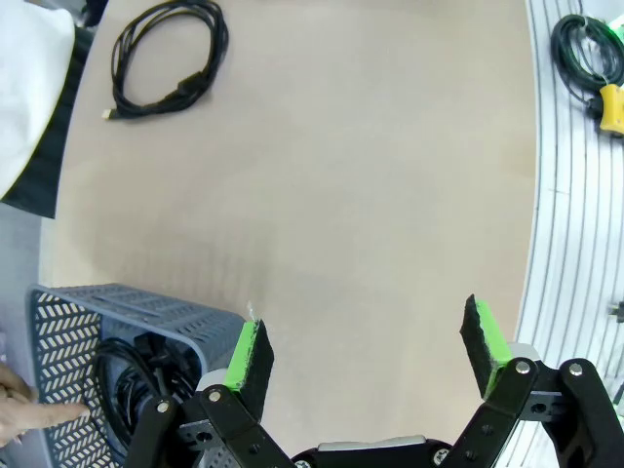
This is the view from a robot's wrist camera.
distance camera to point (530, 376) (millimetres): 81
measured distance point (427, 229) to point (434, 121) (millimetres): 112
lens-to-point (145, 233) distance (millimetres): 383
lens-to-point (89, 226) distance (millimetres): 398
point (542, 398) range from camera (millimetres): 81
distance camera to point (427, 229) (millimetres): 337
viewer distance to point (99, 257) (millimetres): 395
